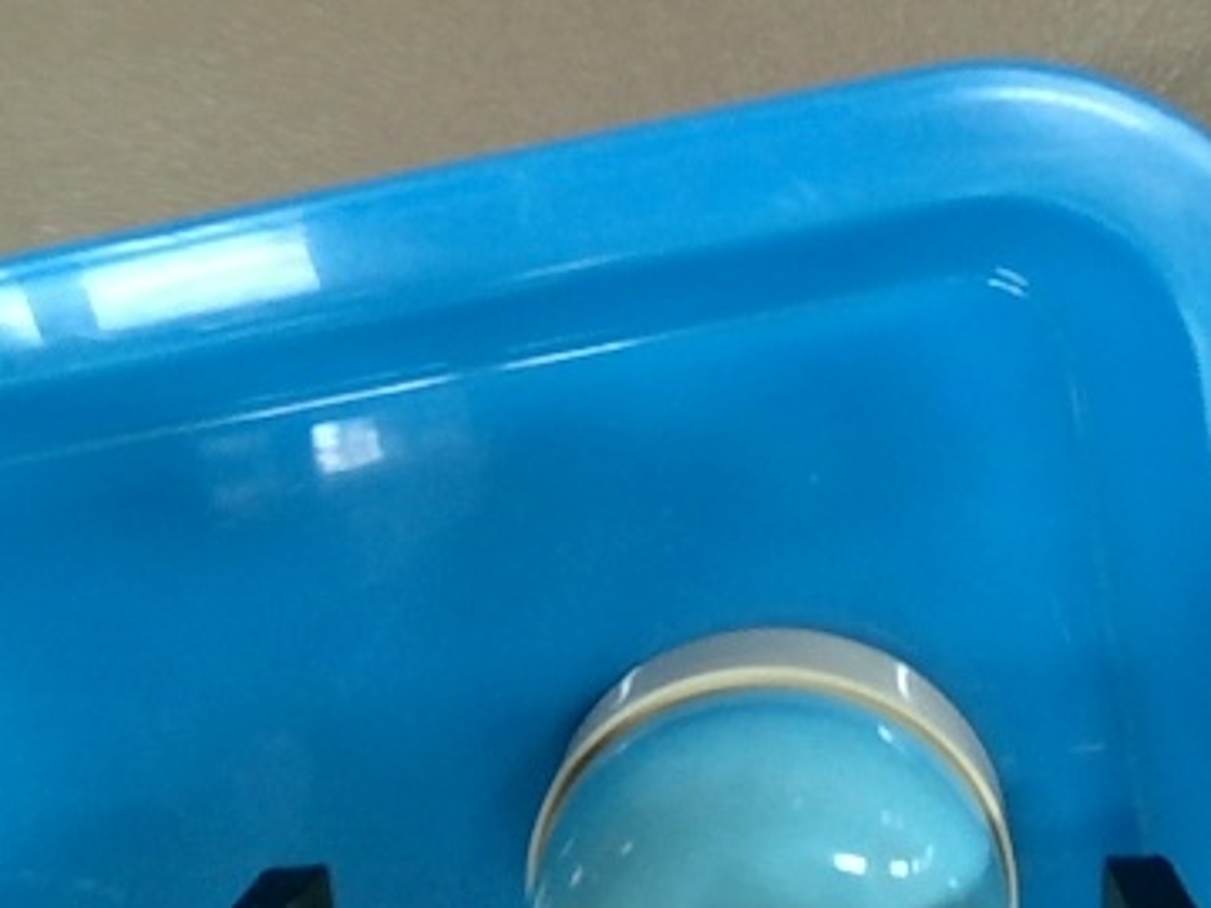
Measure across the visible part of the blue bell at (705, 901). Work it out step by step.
Real span ≈ 6.0 cm
Edges: (529, 901), (1017, 901)
Span in the image = 1017 - 529 = 488 px
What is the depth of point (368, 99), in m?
0.168
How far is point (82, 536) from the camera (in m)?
0.176
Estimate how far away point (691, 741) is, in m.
0.155
